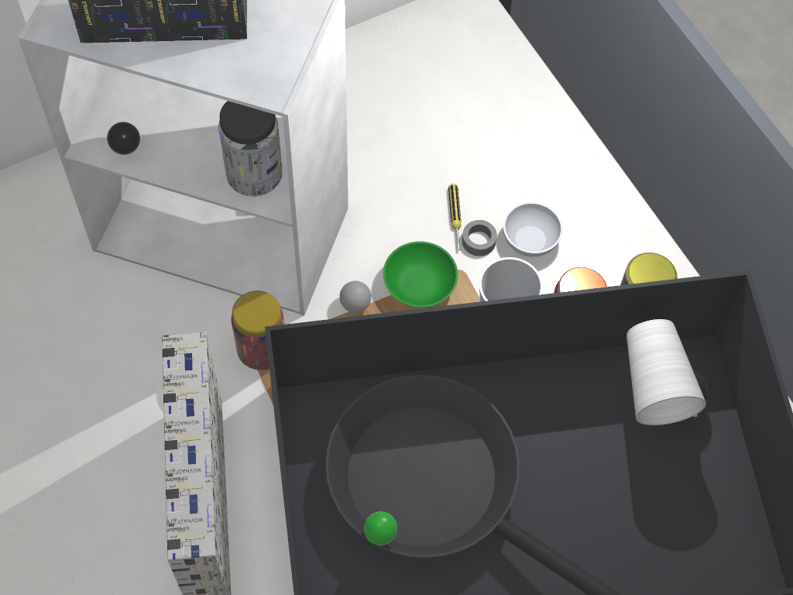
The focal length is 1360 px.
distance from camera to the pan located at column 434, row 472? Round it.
1.7 meters
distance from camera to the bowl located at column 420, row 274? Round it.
1.9 meters
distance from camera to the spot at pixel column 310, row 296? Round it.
1.8 meters
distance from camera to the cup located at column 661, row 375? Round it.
1.6 meters
